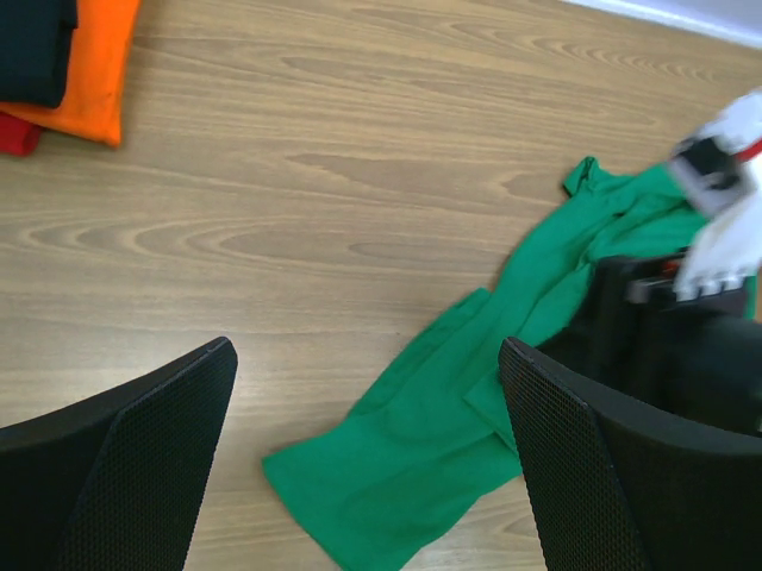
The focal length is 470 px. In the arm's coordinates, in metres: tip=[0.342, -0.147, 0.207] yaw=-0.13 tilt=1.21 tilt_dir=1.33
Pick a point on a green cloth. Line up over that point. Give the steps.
Green cloth: at (376, 487)
Going straight down, the gripper lands at: (301, 400)
Offset right in the picture ≈ 0.052 m
Offset up in the picture ≈ -0.057 m
Picture right, in the arm's axes = (cos(yaw), sin(yaw)) = (cos(-0.13), sin(-0.13)) = (0.992, -0.130)
Picture up, in the arm's axes = (-sin(yaw), cos(yaw)) = (0.130, 0.992)
Move = offset right × picture right + offset up × picture up = 0.052 × (0.992, -0.130) + (-0.057) × (0.130, 0.992) = (0.044, -0.063) m
New position = tip + move = (0.342, -0.147) + (0.044, -0.063) = (0.386, -0.210) m
Length of the move = √(0.044² + (-0.063)²) = 0.077 m
Lined up already (within 0.02 m)? 0.077 ≥ 0.02, so no
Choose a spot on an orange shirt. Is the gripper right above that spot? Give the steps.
Orange shirt: at (88, 113)
Going straight down, the gripper lands at: (301, 400)
Offset right in the picture ≈ -0.155 m
Offset up in the picture ≈ 0.182 m
Picture right, in the arm's axes = (cos(yaw), sin(yaw)) = (cos(-0.13), sin(-0.13)) = (0.992, -0.130)
Picture up, in the arm's axes = (-sin(yaw), cos(yaw)) = (0.130, 0.992)
Move = offset right × picture right + offset up × picture up = -0.155 × (0.992, -0.130) + 0.182 × (0.130, 0.992) = (-0.130, 0.201) m
New position = tip + move = (0.342, -0.147) + (-0.130, 0.201) = (0.212, 0.054) m
Length of the move = √((-0.130)² + 0.201²) = 0.239 m
Lined up (within 0.02 m)? 0.239 ≥ 0.02, so no
